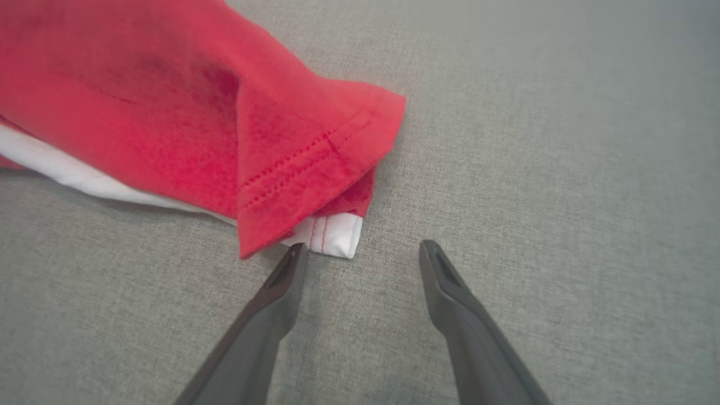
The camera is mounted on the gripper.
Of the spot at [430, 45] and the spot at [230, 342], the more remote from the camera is the spot at [430, 45].
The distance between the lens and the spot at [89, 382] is 0.105 meters.
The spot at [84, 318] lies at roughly 0.114 meters from the camera.
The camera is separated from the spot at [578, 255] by 0.113 meters.
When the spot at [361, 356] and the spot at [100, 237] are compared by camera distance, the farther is the spot at [100, 237].
